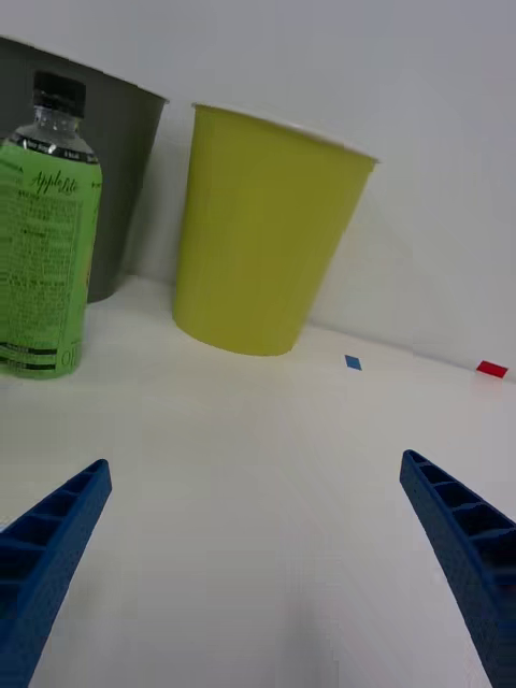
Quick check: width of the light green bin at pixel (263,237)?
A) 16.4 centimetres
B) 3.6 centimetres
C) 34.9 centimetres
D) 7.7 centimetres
A
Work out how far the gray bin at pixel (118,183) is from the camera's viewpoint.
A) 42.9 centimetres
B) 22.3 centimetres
A
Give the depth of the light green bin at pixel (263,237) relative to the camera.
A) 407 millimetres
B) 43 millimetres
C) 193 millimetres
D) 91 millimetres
A
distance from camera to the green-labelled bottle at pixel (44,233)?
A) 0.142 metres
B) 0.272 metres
B
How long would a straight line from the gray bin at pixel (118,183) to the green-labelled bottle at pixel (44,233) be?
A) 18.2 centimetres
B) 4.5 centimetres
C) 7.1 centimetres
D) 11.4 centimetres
A
